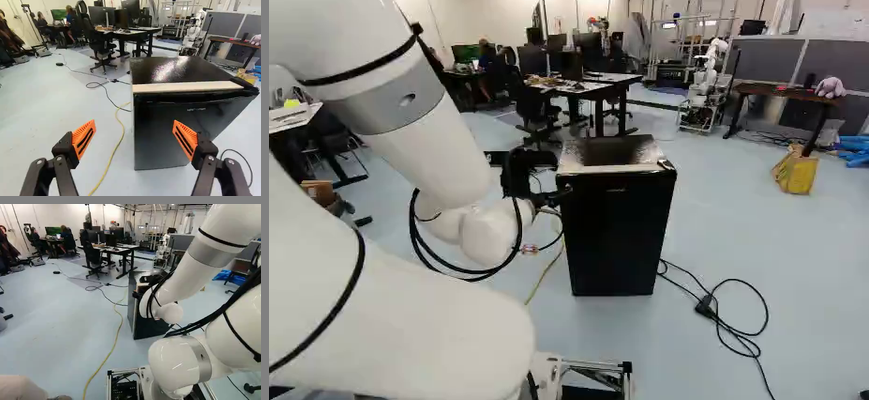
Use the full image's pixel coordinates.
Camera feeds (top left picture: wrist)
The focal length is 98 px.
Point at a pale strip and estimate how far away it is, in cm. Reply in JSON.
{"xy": [188, 87], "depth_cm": 35.7}
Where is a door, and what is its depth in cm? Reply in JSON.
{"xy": [159, 135], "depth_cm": 46.0}
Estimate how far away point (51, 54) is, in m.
3.514
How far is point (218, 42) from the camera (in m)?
2.565
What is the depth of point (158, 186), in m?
0.730
